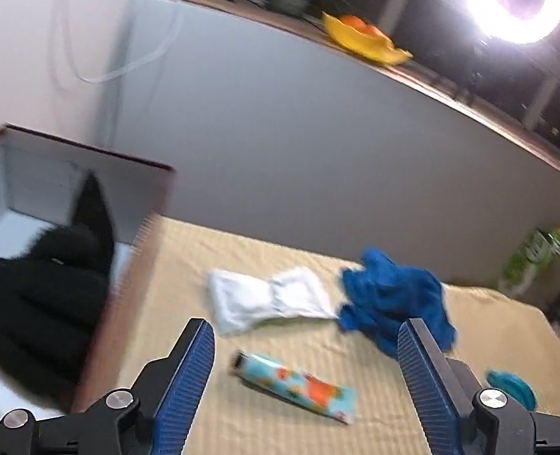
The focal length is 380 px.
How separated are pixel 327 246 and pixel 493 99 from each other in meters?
1.21

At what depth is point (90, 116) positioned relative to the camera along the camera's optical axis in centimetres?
58.4

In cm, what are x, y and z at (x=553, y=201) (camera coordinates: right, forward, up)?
(77.9, 86.8, 7.5)

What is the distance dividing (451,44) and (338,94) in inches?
38.16

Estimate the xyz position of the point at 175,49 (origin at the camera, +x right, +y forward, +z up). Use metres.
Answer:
(-0.199, 0.624, 0.328)

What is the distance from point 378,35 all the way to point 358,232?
46.0 centimetres

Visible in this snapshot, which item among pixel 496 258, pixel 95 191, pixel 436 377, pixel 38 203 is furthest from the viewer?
pixel 496 258

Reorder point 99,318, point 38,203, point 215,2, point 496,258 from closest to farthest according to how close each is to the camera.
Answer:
point 99,318 → point 38,203 → point 215,2 → point 496,258

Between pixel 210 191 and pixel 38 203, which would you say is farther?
pixel 210 191

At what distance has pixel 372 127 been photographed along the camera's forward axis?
737mm

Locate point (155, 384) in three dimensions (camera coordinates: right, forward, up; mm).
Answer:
(-31, 83, -38)

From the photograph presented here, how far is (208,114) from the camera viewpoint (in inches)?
27.74

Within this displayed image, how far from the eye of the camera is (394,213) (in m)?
0.86

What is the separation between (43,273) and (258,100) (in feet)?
1.90

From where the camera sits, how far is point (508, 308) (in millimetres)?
516

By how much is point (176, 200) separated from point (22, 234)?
19.54 inches

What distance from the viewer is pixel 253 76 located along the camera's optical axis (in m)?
0.67

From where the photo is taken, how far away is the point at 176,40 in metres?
0.61

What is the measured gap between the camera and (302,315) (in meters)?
0.37

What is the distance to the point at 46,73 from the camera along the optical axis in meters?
0.36

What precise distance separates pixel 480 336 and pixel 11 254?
559 millimetres

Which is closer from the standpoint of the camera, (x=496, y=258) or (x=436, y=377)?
(x=436, y=377)

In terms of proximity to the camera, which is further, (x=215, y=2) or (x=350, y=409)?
(x=215, y=2)
